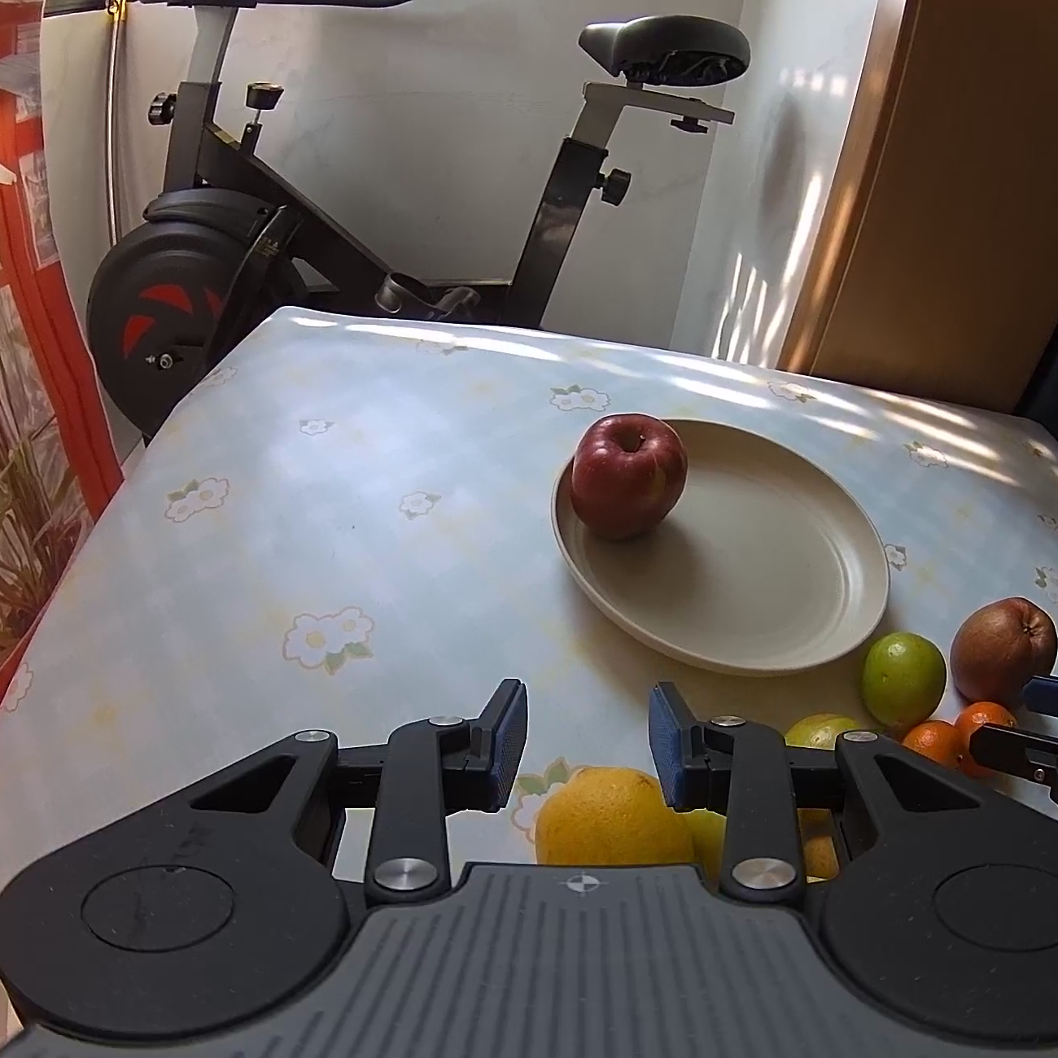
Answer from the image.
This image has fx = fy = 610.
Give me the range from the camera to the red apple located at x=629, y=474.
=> 30.4 centimeters
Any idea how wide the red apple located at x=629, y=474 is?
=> 5.9 centimeters
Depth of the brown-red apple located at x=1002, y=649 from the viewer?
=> 26.4 centimeters
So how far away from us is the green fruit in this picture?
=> 25.8 centimeters
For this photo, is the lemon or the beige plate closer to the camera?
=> the lemon
